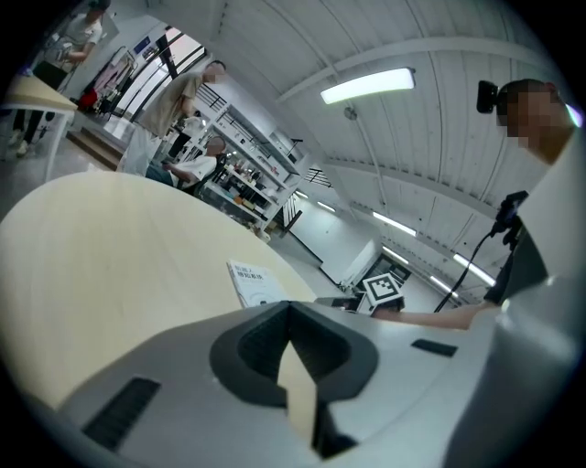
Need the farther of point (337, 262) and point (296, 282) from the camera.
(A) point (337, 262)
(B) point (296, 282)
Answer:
(A)
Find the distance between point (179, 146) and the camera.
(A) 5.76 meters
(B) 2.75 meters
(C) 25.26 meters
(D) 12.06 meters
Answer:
(B)
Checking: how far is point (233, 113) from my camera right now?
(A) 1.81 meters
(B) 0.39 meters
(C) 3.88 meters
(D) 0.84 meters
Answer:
(A)
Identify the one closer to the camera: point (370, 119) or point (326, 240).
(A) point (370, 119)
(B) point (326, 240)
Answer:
(A)
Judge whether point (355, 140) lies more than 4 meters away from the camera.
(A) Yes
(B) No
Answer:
(B)
